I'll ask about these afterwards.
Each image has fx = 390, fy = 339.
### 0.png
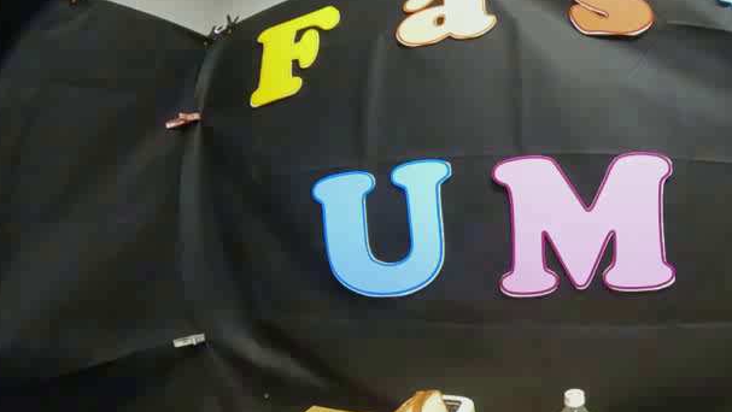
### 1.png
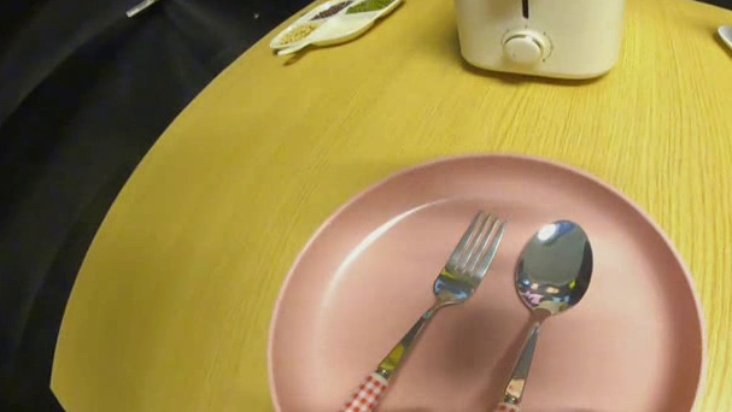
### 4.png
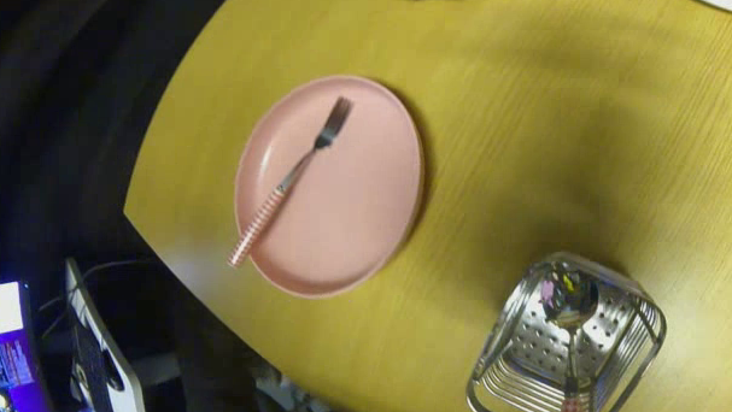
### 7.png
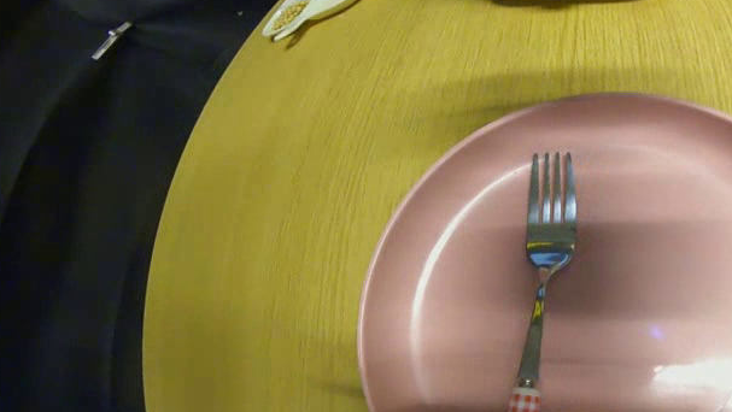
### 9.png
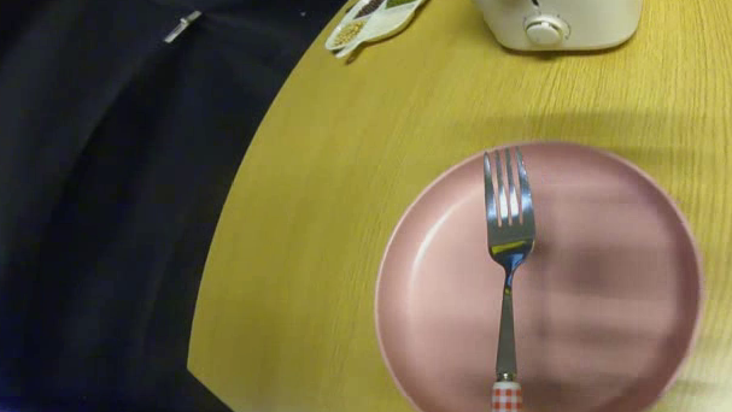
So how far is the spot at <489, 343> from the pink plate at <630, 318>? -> ~8.7 cm
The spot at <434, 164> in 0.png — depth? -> Around 79.9 cm.
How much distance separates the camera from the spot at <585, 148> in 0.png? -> 66.5 cm, roughly.
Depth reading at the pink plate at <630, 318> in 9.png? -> That's 16.6 cm.
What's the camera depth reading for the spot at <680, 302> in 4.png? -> Roughly 18.8 cm.
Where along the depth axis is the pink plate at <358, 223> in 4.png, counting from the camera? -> The camera is 32.4 cm from the pink plate at <358, 223> in 4.png.
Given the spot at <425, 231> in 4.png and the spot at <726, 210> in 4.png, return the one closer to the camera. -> The spot at <726, 210> in 4.png is the nearer one.
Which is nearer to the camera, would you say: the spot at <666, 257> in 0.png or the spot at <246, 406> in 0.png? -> Closer: the spot at <666, 257> in 0.png
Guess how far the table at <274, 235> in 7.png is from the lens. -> Looks like 25.7 cm.
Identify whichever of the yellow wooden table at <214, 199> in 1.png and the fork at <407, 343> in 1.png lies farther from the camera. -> I think the yellow wooden table.
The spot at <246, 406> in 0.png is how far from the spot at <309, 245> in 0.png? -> It's about 60.0 cm.
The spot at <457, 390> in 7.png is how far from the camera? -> About 14.0 cm.
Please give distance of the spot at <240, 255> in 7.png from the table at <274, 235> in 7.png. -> Estimated: 3.9 cm.
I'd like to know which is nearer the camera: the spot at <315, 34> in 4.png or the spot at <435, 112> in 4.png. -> Going with the spot at <435, 112> in 4.png.
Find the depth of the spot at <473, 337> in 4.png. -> Estimated at 26.8 cm.
